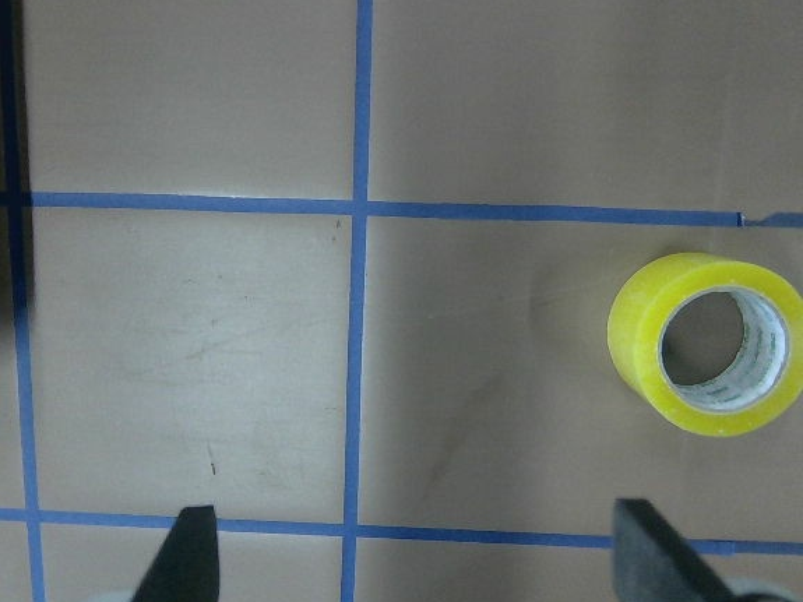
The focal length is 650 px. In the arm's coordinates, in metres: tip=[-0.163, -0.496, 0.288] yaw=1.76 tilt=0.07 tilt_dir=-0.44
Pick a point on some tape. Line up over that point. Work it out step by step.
Tape: pixel (761, 383)
Spot straight below the gripper: (396, 301)
Offset right in the image ≈ 0.230 m
Offset up in the image ≈ -0.047 m
Image right, in the arm's axes = (cos(yaw), sin(yaw)) = (cos(1.76), sin(1.76)) = (-0.188, 0.982)
Image up, in the arm's axes = (-sin(yaw), cos(yaw)) = (-0.982, -0.188)
Move = offset right * image right + offset up * image up = 0.230 * (-0.188, 0.982) + (-0.047) * (-0.982, -0.188) = (0.003, 0.235) m
Target = tip + move = (-0.163, -0.496) + (0.003, 0.235) = (-0.160, -0.261) m
Length of the move = sqrt(0.003^2 + 0.235^2) = 0.235 m
Lined up to begin with (within 0.02 m)? 0.235 >= 0.02, so no
